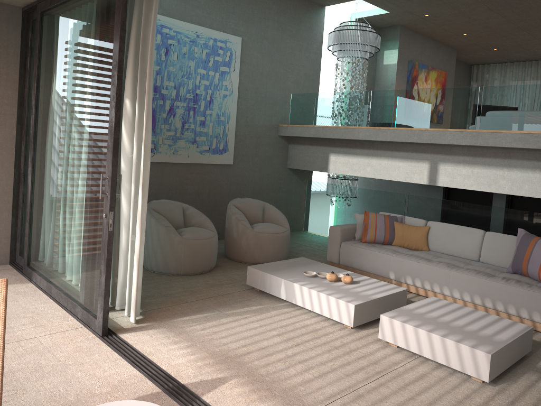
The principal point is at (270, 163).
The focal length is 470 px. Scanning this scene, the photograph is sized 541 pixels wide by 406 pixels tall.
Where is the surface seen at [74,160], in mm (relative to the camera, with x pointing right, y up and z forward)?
(-1749, 25, 4171)

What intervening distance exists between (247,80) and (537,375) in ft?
18.6

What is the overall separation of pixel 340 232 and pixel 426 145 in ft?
5.85

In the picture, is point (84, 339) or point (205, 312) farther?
point (205, 312)

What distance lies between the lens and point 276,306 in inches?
183

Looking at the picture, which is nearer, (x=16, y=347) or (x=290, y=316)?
(x=16, y=347)

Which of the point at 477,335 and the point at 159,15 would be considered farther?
the point at 159,15

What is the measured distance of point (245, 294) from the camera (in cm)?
495

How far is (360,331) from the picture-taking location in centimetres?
415

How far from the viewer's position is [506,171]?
19.0 ft

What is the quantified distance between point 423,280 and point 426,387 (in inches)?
84.1

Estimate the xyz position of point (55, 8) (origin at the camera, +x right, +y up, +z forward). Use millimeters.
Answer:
(-2136, 1542, 4631)

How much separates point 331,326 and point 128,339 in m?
1.75

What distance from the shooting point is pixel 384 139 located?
674 centimetres

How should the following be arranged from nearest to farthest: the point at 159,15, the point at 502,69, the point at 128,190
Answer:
the point at 128,190, the point at 159,15, the point at 502,69

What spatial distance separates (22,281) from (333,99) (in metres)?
5.12

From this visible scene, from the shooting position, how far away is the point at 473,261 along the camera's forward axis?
5562 millimetres

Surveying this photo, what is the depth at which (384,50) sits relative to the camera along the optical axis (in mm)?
10077

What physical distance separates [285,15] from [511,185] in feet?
15.2

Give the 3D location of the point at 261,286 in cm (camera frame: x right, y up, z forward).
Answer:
(-9, -130, 495)

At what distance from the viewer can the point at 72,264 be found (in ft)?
13.6

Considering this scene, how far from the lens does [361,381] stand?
10.6 ft

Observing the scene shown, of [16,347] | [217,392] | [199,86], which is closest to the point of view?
[217,392]
